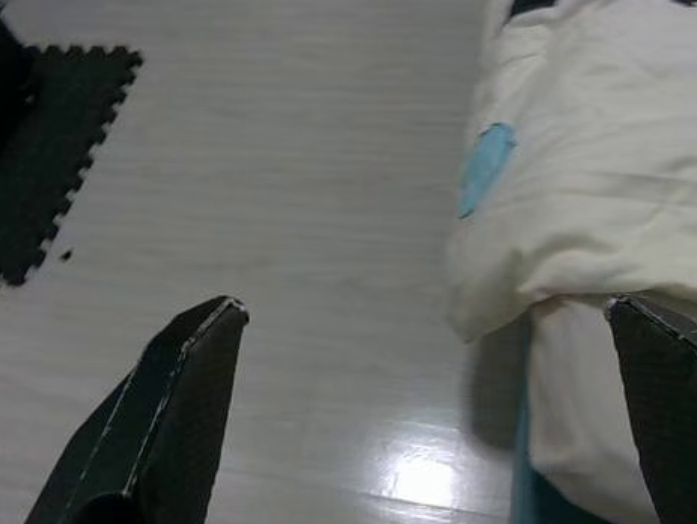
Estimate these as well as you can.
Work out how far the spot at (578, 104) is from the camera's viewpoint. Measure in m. approximately 0.495 metres
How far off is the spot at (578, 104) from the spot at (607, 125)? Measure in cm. approximately 3.6 centimetres
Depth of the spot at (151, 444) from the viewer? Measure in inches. approximately 2.8 inches
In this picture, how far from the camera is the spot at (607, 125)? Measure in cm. approximately 47.1 centimetres
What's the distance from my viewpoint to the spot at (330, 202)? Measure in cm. approximately 100.2 centimetres
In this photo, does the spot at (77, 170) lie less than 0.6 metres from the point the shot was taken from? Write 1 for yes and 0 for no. 0
